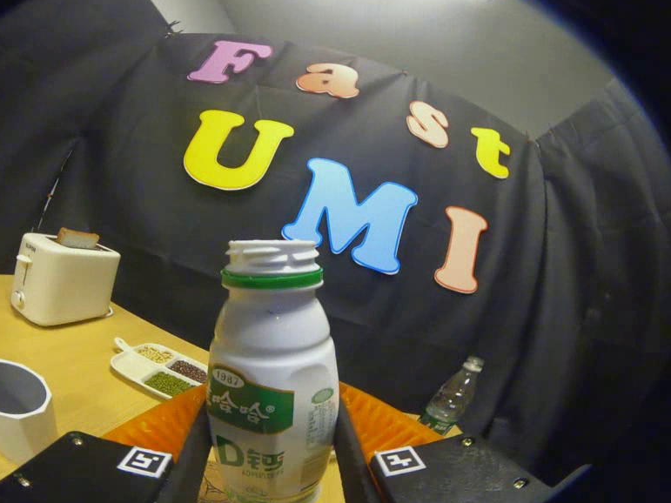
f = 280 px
range the surface at (37, 303) to the surface at (461, 407) (m)	0.654
the surface at (444, 110) distance to camera (m)	0.902
nearest to cam (the surface at (278, 180)|the surface at (37, 303))	surface at (37, 303)
the surface at (211, 112) distance to camera (m)	0.742
the surface at (97, 134) range from camera (m)	0.657
distance from camera to the surface at (461, 407) (m)	0.316
the surface at (126, 193) depth (m)	0.656
